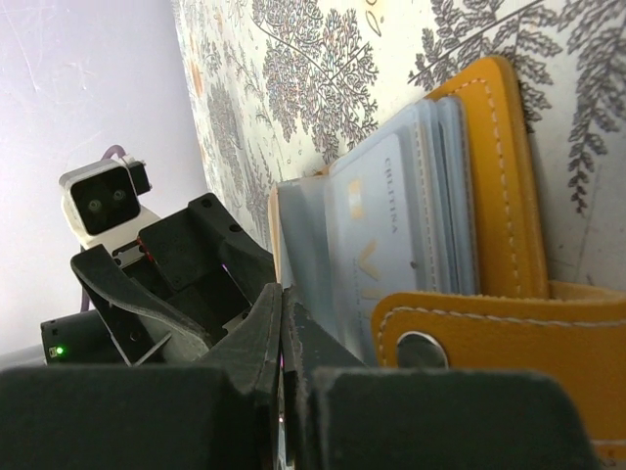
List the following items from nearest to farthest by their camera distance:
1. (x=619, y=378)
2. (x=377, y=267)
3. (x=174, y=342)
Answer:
(x=619, y=378) → (x=377, y=267) → (x=174, y=342)

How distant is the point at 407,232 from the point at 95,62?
0.652 m

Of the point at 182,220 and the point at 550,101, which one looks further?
the point at 182,220

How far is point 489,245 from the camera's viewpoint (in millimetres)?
83

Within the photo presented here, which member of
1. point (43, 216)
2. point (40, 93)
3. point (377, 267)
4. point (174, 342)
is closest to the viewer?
point (377, 267)

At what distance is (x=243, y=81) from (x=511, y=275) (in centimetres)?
23.8

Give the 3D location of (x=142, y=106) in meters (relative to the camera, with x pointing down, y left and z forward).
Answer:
(-0.201, 0.267, 0.644)

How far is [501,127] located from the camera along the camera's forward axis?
7.8 centimetres

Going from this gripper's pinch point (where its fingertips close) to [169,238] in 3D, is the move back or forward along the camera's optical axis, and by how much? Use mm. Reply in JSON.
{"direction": "forward", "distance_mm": 137}

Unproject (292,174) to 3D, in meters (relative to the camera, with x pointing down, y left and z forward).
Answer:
(-0.031, 0.011, 0.220)

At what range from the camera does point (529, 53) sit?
74mm

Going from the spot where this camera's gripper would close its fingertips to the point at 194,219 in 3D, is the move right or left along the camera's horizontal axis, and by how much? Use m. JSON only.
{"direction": "left", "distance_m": 0.073}

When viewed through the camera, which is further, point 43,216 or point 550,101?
point 43,216

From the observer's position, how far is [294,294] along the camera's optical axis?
0.129 metres

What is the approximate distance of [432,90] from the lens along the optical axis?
0.327 feet

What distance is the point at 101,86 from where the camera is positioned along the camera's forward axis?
609mm

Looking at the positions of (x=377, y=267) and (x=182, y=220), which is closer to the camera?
(x=377, y=267)

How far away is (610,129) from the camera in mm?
64

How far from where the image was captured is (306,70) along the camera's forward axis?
0.552ft

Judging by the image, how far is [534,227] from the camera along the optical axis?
77 mm

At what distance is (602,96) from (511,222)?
2.4cm

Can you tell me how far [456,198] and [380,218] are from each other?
2.1cm

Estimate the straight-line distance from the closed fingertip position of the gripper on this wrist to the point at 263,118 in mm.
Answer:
134

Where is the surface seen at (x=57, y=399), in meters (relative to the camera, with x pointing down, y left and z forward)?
(0.013, 0.020, 0.031)

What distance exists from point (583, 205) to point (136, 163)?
11.13 inches

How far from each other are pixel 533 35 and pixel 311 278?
0.289ft

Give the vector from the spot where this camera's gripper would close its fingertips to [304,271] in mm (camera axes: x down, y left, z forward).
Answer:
(-8, -8, -10)
